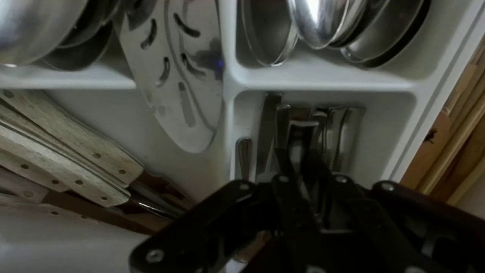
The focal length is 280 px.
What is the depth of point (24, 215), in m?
0.256
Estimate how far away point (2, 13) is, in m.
0.107
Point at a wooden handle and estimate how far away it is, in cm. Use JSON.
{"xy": [31, 102], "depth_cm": 18.1}
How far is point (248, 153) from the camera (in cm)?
23.2
